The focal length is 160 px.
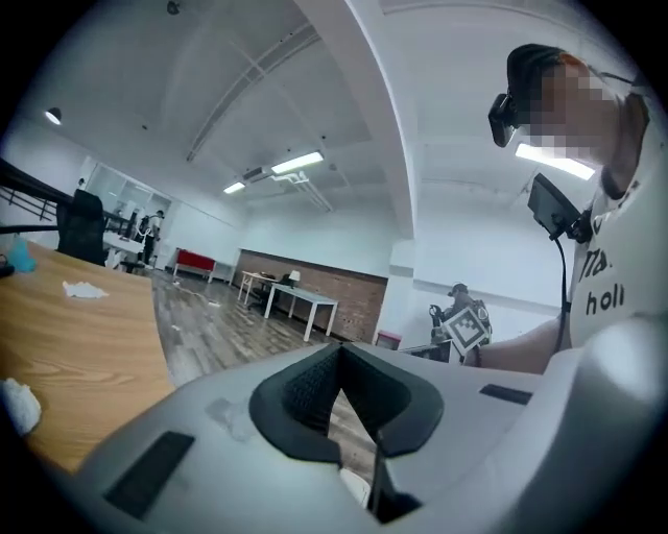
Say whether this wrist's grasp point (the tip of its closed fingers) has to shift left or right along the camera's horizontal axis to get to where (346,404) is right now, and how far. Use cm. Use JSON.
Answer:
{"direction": "right", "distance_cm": 6.3}

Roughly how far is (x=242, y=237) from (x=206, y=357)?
17.658 feet

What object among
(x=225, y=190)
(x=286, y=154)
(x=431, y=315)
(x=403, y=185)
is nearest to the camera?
(x=403, y=185)

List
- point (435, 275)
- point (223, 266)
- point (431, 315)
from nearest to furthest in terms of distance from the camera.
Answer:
point (431, 315) < point (435, 275) < point (223, 266)

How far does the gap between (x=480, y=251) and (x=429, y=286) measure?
1.08 m

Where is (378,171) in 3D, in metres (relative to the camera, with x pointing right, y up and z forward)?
(0.754, 1.802, 2.682)

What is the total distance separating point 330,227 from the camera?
3.71 metres

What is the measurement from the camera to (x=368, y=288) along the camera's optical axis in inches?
120.46

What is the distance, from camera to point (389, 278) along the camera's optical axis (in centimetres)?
274.3

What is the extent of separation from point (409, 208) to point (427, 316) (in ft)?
5.85

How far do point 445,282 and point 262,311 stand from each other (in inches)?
148.91

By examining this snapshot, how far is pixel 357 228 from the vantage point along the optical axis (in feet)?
11.08

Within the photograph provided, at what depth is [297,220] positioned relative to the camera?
14.035 feet

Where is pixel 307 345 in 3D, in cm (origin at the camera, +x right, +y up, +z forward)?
(-49.4, -126.4, 236.3)

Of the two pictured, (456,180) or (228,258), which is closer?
(456,180)

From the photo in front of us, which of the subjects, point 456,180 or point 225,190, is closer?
point 456,180

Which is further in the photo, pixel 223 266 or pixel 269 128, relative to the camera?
pixel 223 266

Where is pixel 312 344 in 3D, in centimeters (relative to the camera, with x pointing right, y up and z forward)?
(-42.5, -129.2, 245.8)

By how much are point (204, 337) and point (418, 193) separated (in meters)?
3.68

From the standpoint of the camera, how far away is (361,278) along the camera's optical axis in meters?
3.18

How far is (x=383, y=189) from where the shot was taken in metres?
3.04

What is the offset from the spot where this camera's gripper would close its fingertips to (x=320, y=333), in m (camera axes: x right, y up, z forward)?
(-0.370, -1.339, 3.061)

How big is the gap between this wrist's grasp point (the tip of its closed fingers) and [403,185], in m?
1.72

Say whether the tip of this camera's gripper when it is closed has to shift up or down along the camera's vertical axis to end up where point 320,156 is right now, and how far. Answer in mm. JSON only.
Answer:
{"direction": "up", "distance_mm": 1802}

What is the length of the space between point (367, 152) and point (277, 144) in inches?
74.47

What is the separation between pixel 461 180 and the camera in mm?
2193

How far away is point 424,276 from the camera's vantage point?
99.11 inches
